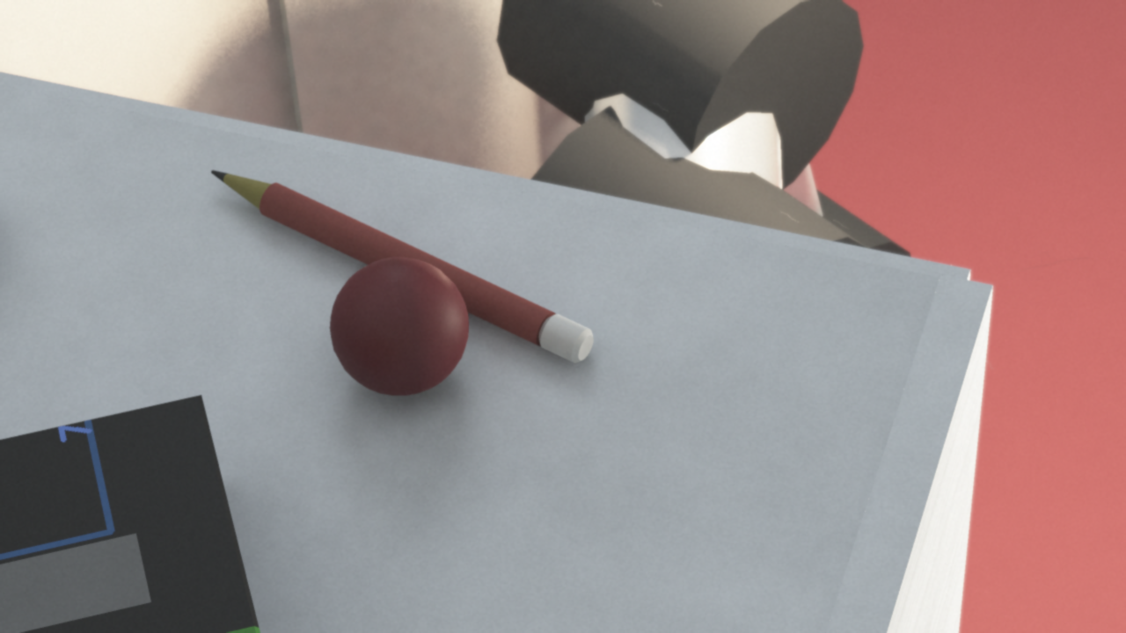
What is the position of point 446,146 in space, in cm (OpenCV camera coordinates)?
(-5.0, -7.2, 130.9)

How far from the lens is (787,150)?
109.8cm

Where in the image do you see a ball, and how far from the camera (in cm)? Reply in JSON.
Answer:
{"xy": [399, 326], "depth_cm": 59.8}

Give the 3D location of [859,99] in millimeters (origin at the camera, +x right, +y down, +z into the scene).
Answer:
(145, -107, 1514)

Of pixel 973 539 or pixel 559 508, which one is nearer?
pixel 559 508

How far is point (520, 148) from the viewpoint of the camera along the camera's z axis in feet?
4.35

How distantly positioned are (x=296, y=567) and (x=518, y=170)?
2.476ft

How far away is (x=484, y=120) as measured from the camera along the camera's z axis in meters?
1.31

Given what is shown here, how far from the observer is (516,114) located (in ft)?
4.30

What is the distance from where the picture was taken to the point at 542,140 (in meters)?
1.33

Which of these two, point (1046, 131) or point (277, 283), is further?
point (1046, 131)

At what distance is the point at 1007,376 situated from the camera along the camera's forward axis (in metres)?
1.39

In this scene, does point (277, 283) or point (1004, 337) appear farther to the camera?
point (1004, 337)

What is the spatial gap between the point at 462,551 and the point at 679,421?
53mm

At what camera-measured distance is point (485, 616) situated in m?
0.58

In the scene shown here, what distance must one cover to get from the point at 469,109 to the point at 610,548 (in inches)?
28.42

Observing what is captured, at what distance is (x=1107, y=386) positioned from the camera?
138.5 cm

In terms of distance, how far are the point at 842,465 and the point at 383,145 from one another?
713 millimetres
